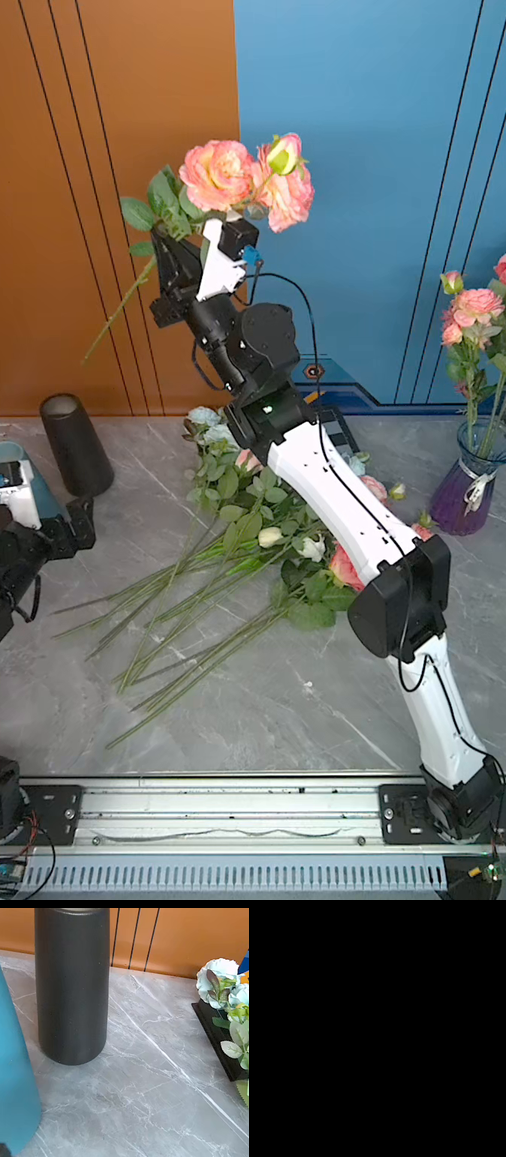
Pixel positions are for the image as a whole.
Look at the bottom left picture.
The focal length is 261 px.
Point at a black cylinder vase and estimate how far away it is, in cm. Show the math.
Location: (71, 972)
Endpoints: (35, 973), (109, 972)
Apparent size = sqrt((109 - 35)**2 + (973 - 972)**2) = 74 px
Real size ~ 7.8 cm
Depth = focal length * real size / apparent size = 261 * 7.8 / 74 = 27.5 cm
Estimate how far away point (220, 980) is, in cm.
40.9
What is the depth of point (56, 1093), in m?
0.340
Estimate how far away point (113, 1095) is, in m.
0.352
